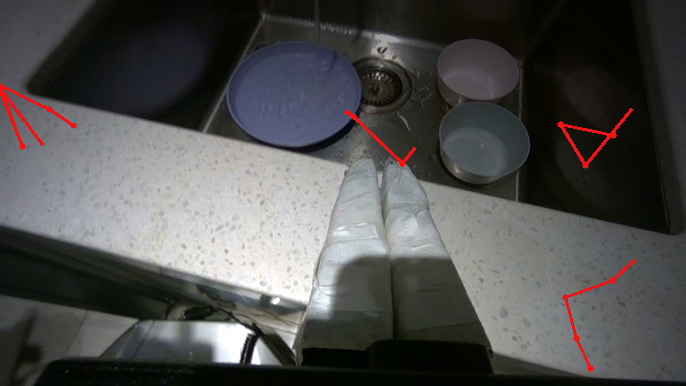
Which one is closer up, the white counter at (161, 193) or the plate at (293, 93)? the white counter
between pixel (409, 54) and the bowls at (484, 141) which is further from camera pixel (409, 54)
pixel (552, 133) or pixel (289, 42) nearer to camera pixel (552, 133)
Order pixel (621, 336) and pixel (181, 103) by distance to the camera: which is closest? pixel (621, 336)
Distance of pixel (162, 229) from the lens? 229mm
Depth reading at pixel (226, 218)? 233mm
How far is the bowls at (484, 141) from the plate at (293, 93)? 300mm
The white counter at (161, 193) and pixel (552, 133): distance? 461mm
